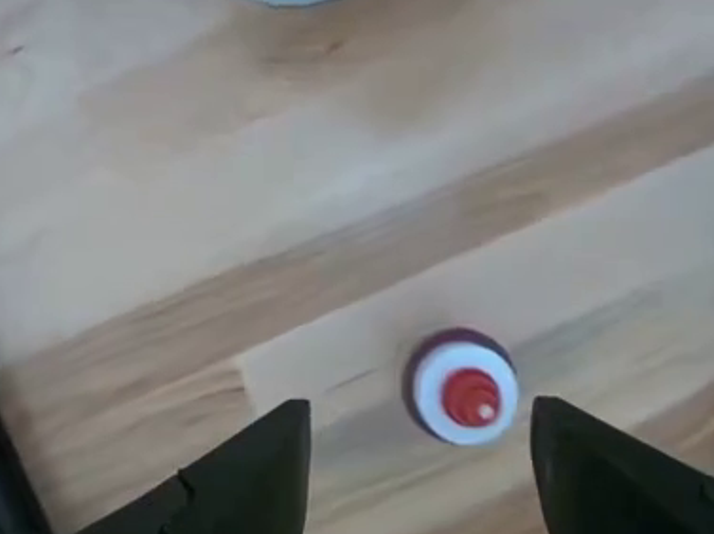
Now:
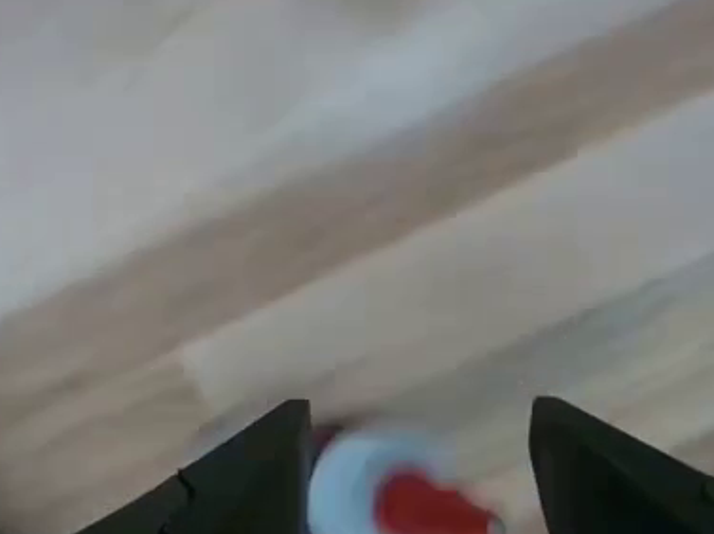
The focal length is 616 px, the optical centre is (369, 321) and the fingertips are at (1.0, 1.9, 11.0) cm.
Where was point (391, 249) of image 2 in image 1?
[398, 285]
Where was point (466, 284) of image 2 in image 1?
[456, 312]
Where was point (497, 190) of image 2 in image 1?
[477, 245]
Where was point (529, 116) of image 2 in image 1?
[501, 195]
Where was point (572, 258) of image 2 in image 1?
[534, 294]
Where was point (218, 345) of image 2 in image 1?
[261, 356]
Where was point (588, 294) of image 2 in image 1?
[545, 319]
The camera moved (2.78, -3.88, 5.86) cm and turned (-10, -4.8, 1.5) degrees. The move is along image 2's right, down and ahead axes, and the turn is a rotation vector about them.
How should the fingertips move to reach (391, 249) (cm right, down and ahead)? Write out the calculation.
Same point in image 1: (398, 285)
Lens distortion: small
With the camera's turn undone = (398, 285) rotated by (10, 4.8, -1.5) degrees = (449, 173)
Disparity in y = 173 - 249 = -76 px
Pixels from centre = 173 - 321 = -148 px
Depth = (focal length * move down - pixels from centre * move ahead) / disparity = (616 * (-3.88) - (-148) * 5.86) / (-76) = (-2390.08 - (-867.28)) / (-76) = -1522.8 / (-76) = 20.0 cm
Right of the camera = (x - centre x) * depth / focal length = (391 - 369) * 20.0 / 616 = 0.7 cm
Down from the camera = (y - centre y) * depth / focal length = (249 - 321) * 20.0 / 616 = -2.3 cm
Offset = (right, down, depth) - fingertips = (0.7, -2.3, 20.0) - (1.0, 1.9, 11.0) = (-0.3, -4.2, 9.0) cm
Between the fingers? no
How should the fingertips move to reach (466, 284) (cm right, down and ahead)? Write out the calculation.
Same point in image 1: (456, 312)
Lens distortion: small
With the camera's turn undone = (456, 312) rotated by (10, 4.8, -1.5) degrees = (510, 199)
Disparity in y = 199 - 284 = -85 px
Pixels from centre = 199 - 321 = -122 px
Depth = (focal length * move down - pixels from centre * move ahead) / disparity = (616 * (-3.88) - (-122) * 5.86) / (-85) = (-2390.08 - (-714.92)) / (-85) = -1675.16 / (-85) = 19.7 cm
Right of the camera = (x - centre x) * depth / focal length = (466 - 369) * 19.7 / 616 = 3.1 cm
Down from the camera = (y - centre y) * depth / focal length = (284 - 321) * 19.7 / 616 = -1.2 cm
Offset = (right, down, depth) - fingertips = (3.1, -1.2, 19.7) - (1.0, 1.9, 11.0) = (2.1, -3.1, 8.7) cm
Between the fingers? no
